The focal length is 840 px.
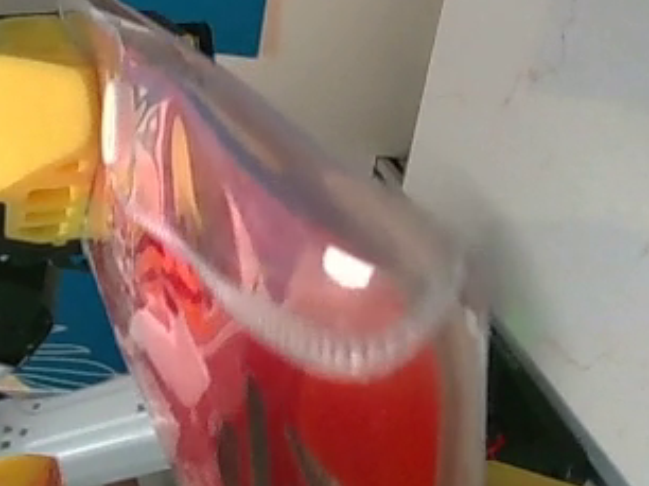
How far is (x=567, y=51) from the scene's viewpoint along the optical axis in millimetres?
465

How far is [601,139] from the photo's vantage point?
16.88 inches

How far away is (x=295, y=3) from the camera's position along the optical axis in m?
0.698

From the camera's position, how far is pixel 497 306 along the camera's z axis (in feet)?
1.719

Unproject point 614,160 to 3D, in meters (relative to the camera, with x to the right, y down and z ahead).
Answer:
(0.139, -0.040, 0.415)

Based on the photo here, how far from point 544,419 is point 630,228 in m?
0.114

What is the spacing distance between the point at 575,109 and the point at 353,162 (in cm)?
33.7

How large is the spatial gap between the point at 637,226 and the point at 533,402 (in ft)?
0.385

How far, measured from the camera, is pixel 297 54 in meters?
0.717

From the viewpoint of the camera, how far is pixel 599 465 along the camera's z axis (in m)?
0.410

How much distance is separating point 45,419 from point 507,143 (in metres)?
0.329

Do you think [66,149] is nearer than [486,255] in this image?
Yes

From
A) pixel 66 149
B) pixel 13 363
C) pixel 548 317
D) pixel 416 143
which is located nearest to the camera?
pixel 66 149

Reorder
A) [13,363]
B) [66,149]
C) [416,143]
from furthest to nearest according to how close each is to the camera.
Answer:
[416,143] > [13,363] > [66,149]

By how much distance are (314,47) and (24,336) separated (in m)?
0.434

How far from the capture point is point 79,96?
155 millimetres

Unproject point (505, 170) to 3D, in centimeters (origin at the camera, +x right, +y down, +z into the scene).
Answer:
(11.2, -4.5, 52.9)

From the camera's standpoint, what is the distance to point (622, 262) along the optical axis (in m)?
0.404

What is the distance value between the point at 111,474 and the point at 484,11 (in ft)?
1.265

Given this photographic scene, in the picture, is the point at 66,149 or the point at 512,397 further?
the point at 512,397

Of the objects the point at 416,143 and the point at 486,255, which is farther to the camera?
the point at 416,143

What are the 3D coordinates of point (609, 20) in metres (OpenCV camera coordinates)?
(0.143, -0.113, 0.428)

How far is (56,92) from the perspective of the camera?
6.13 inches
